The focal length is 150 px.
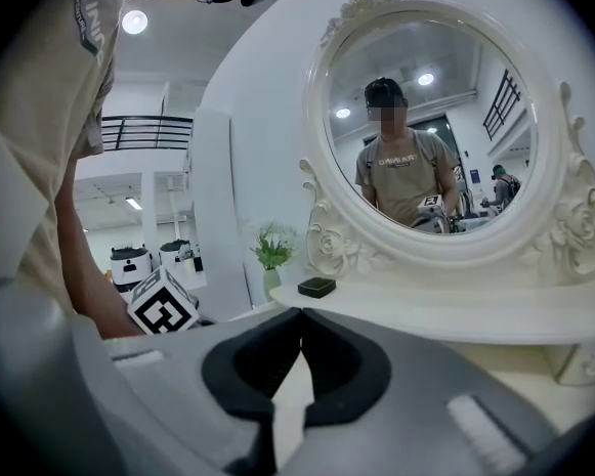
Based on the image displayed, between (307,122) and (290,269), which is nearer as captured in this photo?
(307,122)

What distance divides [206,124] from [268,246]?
1.02 m

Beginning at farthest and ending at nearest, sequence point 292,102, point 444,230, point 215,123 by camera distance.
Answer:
point 215,123, point 292,102, point 444,230

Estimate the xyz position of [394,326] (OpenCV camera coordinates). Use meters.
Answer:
(0.128, 0.119, 0.171)

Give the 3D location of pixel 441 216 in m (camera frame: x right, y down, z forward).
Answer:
(0.264, -0.037, 0.218)

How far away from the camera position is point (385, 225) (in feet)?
0.86

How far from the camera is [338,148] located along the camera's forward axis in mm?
332

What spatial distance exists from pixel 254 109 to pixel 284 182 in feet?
1.69

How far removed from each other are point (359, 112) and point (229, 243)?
36.30 inches

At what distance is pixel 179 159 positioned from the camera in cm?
236.0

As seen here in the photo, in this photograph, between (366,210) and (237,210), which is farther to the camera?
(237,210)

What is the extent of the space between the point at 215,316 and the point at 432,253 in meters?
1.07

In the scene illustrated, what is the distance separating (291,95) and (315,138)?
0.31 metres

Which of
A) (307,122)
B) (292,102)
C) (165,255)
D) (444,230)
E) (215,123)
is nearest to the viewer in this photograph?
(444,230)

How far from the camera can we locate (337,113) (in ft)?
1.07

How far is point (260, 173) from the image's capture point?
672 millimetres

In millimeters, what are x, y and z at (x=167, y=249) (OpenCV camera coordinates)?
(-1653, 157, 1645)

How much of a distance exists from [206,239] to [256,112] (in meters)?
0.75

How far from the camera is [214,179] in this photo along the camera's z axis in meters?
0.87

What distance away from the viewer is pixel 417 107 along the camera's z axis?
20.8cm

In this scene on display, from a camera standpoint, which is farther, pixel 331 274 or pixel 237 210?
pixel 237 210

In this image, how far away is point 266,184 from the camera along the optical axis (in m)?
0.64

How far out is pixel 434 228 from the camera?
8.80 inches
